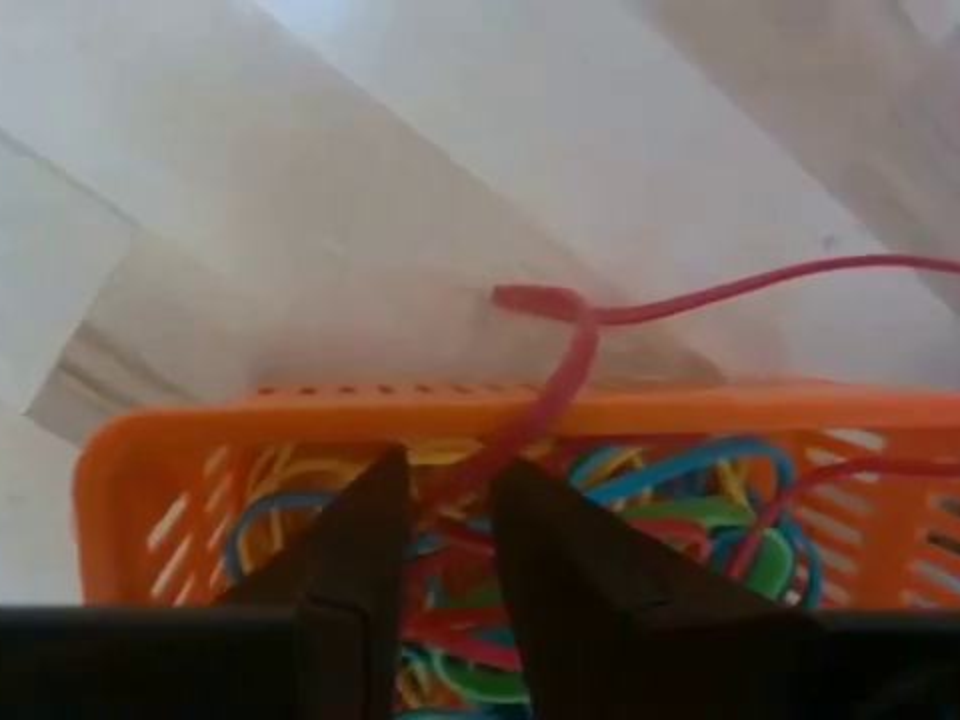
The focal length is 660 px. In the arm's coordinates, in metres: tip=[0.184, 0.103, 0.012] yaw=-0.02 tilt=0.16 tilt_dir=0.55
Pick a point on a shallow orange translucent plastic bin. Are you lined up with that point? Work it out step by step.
Shallow orange translucent plastic bin: pixel (917, 537)
Spot straight below the gripper: (420, 415)
Offset right in the image ~ 0.092 m
Offset up in the image ~ -0.019 m
Image right, in the arm's axes = (cos(yaw), sin(yaw)) = (cos(-0.02), sin(-0.02)) = (1.000, -0.020)
Image up, in the arm's axes = (-sin(yaw), cos(yaw)) = (0.020, 1.000)
Move = offset right * image right + offset up * image up = 0.092 * (1.000, -0.020) + (-0.019) * (0.020, 1.000) = (0.092, -0.021) m
Goal = tip + move = (0.184, 0.103) + (0.092, -0.021) = (0.276, 0.082) m
Distance to move = sqrt(0.092**2 + (-0.021)**2) = 0.094 m
Lined up (within 0.02 m)? 0.094 >= 0.02, so no
